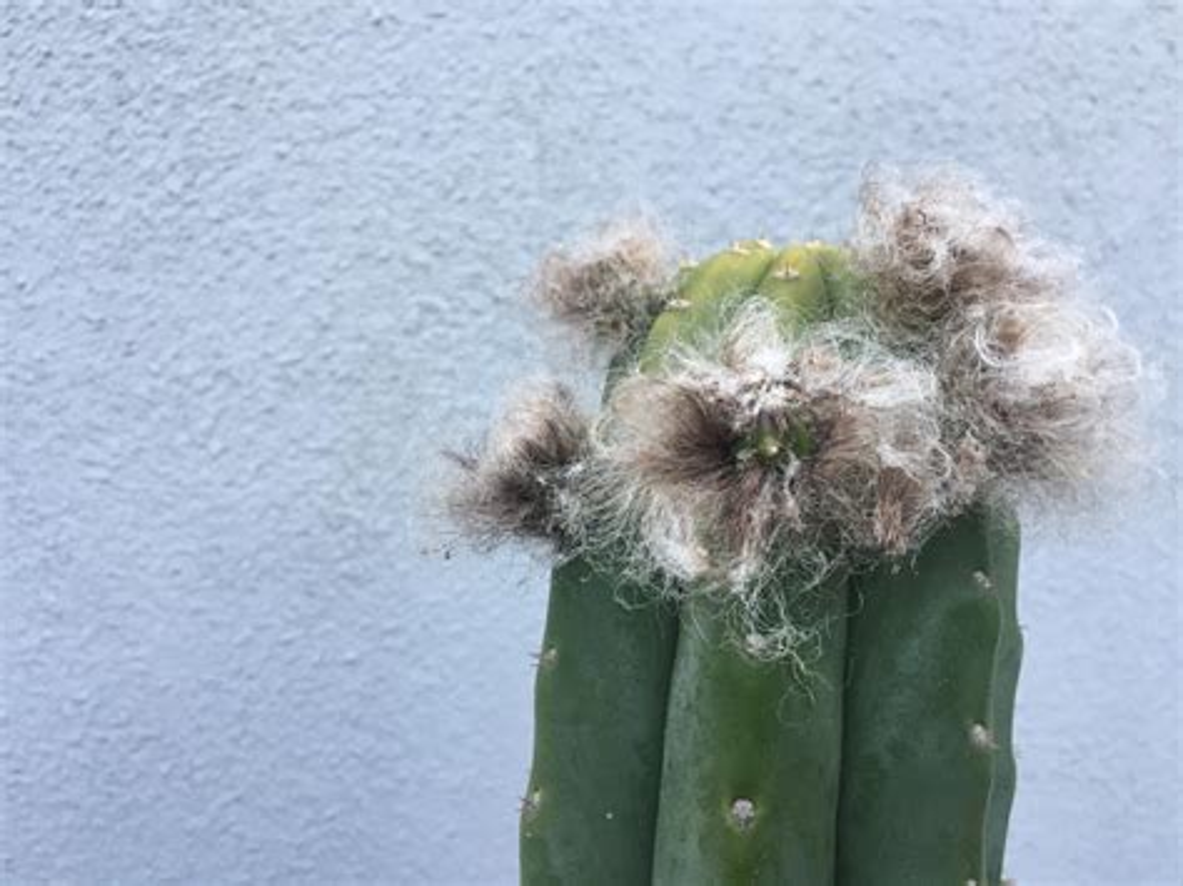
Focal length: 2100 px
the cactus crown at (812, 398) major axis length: 0.148m.
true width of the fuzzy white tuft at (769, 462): 0.076m.
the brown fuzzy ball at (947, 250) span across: 0.050m.
